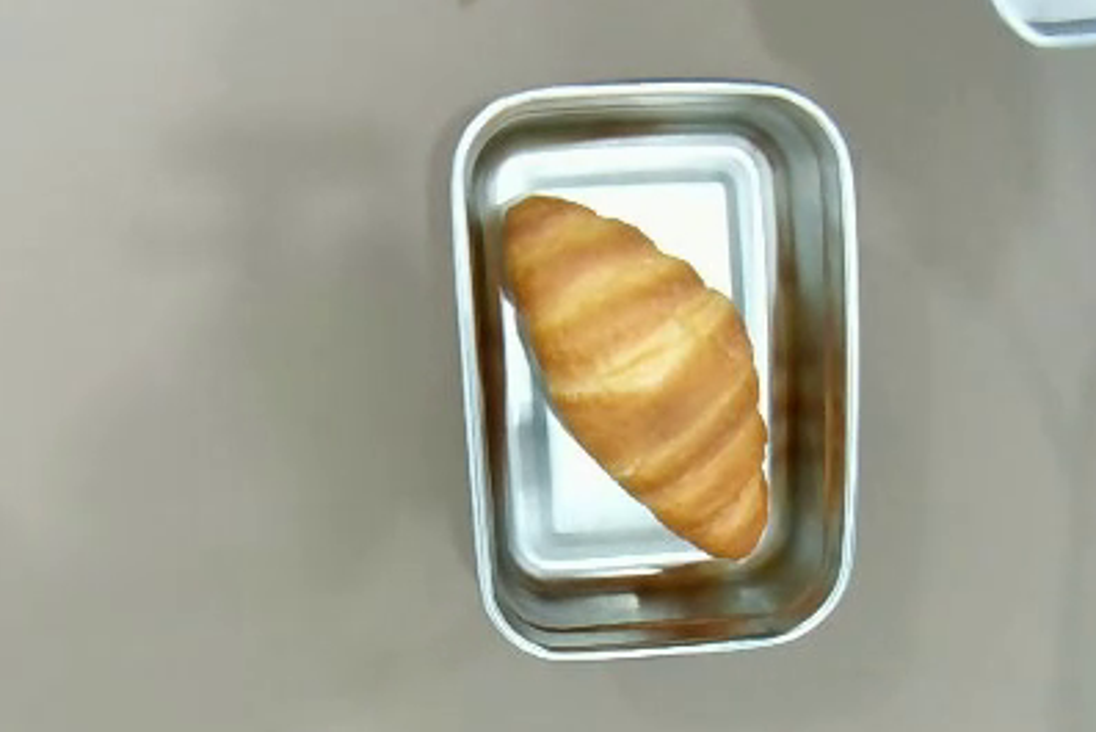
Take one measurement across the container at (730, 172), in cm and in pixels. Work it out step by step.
Real size ≈ 19.7 cm
Opposite edges: (646, 85), (673, 650)
Apparent size = √((673 - 646)² + (650 - 85)²) = 566 px
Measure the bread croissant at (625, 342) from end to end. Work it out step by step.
Real size ≈ 12.7 cm
Opposite edges: (505, 222), (767, 484)
Apparent size = √((767 - 505)² + (484 - 222)²) = 371 px
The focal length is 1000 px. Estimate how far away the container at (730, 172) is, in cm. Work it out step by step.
Depth = focal length × real size / apparent size = 1000 × 19.7 / 566 = 34.8 cm
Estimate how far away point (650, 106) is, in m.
0.32
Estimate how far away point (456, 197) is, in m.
0.30
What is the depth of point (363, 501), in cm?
37.6
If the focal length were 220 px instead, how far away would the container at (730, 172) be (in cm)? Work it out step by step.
Depth = focal length × real size / apparent size = 220 × 19.7 / 566 = 7.7 cm
